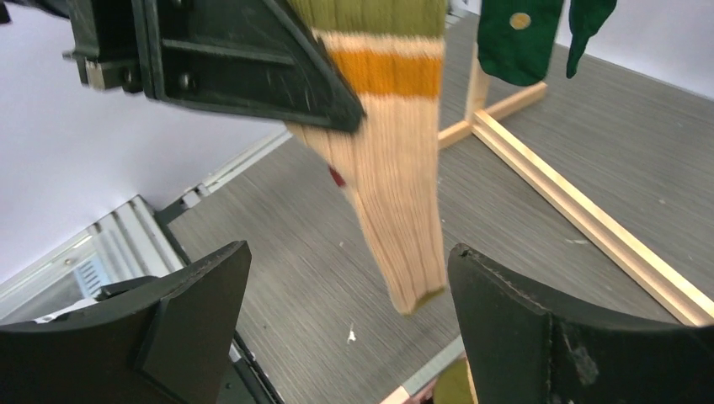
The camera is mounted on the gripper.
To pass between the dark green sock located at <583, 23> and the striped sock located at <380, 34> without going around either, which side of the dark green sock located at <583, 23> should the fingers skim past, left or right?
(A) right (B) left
B

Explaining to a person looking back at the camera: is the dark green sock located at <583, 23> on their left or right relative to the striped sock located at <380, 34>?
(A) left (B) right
A

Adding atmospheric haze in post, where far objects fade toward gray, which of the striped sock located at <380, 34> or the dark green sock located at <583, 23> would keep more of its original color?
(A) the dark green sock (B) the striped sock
B

